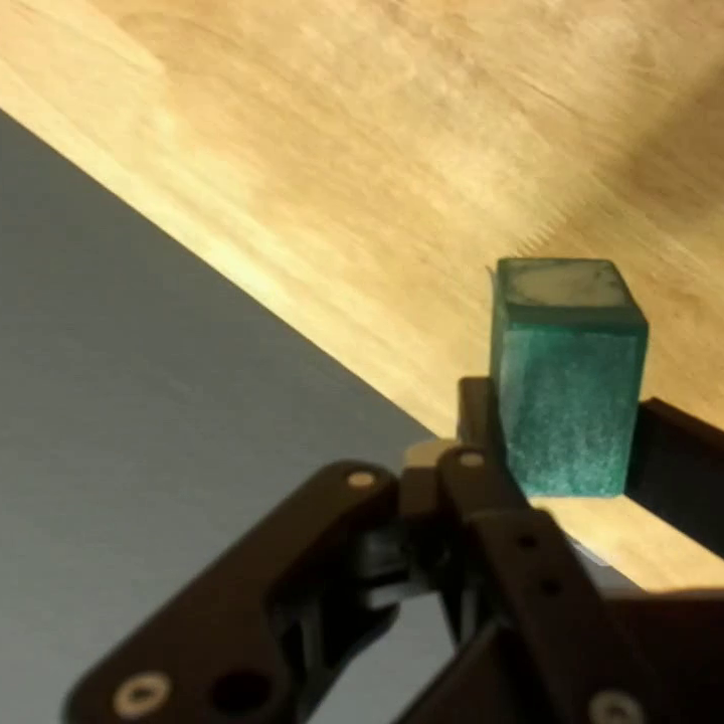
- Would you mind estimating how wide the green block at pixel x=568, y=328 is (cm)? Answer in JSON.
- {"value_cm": 3.0}
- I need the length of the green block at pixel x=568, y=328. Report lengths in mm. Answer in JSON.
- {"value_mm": 56}
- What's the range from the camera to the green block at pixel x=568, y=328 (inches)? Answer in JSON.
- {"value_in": 5.7}
